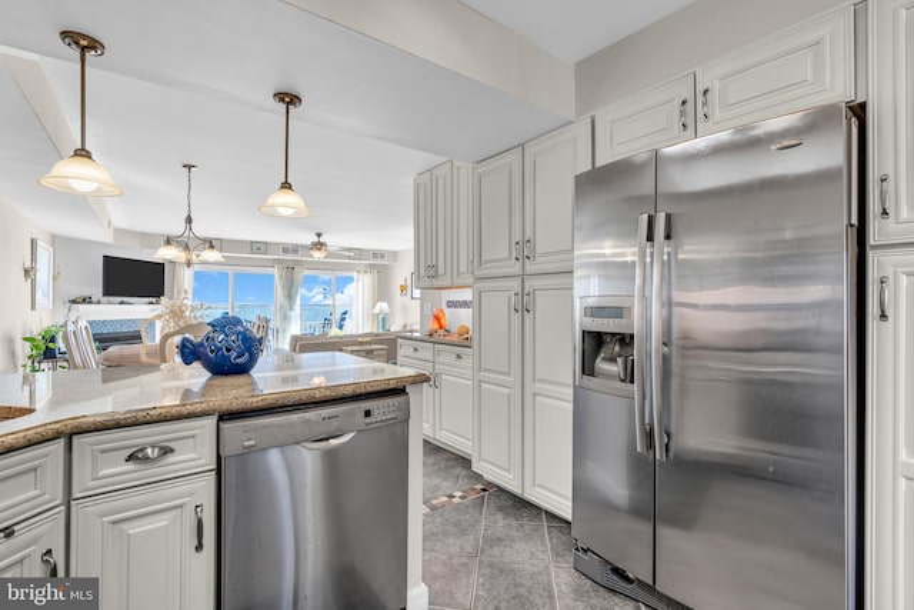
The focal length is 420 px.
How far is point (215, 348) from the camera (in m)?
1.582
